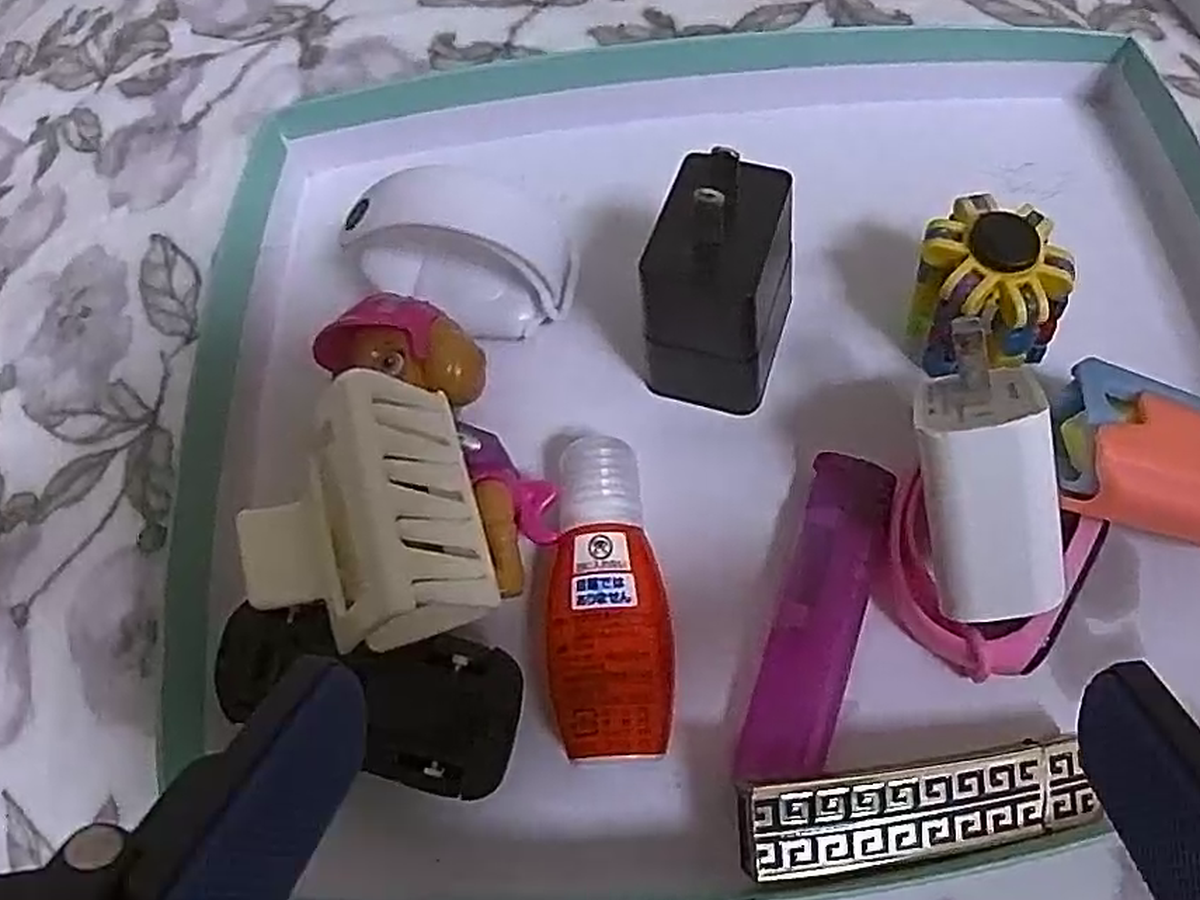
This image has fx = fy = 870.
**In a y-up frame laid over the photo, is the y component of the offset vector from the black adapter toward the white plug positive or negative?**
negative

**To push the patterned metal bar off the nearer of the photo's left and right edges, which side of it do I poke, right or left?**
left

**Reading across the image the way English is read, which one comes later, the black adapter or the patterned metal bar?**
the patterned metal bar

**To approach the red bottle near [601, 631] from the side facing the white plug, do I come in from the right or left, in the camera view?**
right

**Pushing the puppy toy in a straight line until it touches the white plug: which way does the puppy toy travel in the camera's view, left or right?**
right

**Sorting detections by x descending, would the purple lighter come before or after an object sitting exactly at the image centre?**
before

